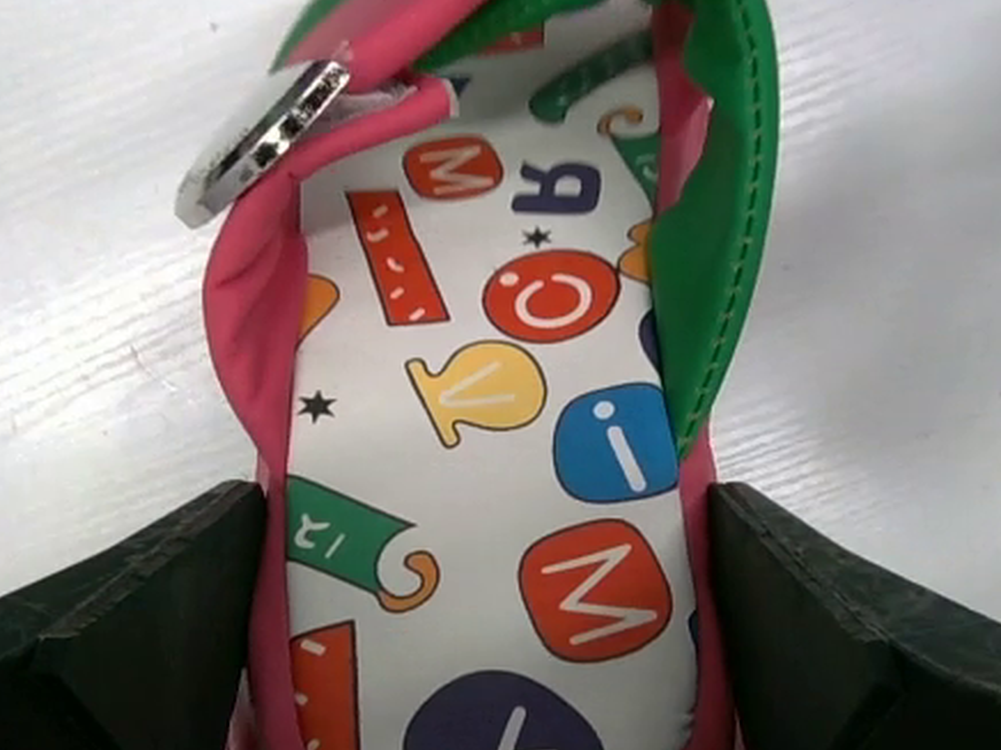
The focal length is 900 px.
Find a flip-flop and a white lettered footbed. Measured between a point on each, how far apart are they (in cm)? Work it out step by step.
Flip-flop: at (471, 349), depth ≈ 14.3 cm
White lettered footbed: at (492, 583), depth ≈ 12.8 cm
Difference in the image plane ≈ 3.4 cm
Depth difference = 14.3 - 12.8 = 1.5 cm
Straight-line distance = sqrt(difference in the image plane^2 + depth difference^2) = sqrt(3.4^2 + 1.5^2) = 3.7 cm
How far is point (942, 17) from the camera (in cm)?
28.5
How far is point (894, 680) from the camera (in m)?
0.075
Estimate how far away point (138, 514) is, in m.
0.272
